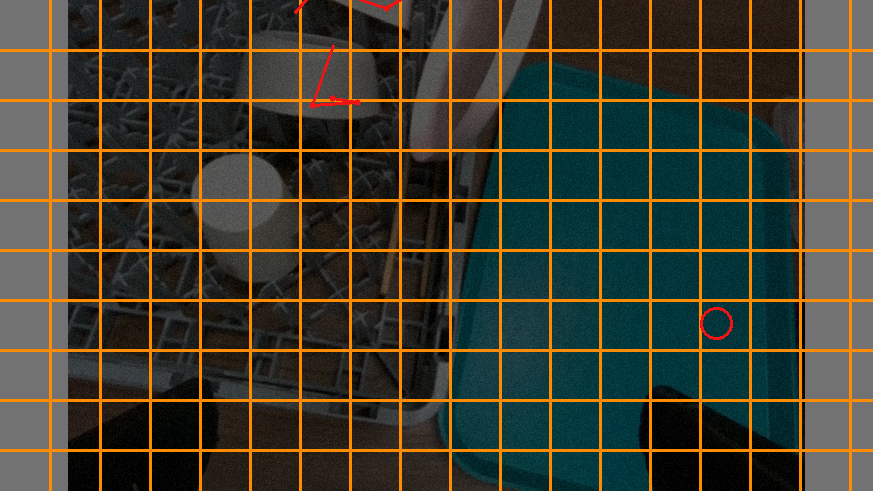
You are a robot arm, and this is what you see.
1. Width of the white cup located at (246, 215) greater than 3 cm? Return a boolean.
true
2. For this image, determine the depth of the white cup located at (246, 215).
27.9 cm
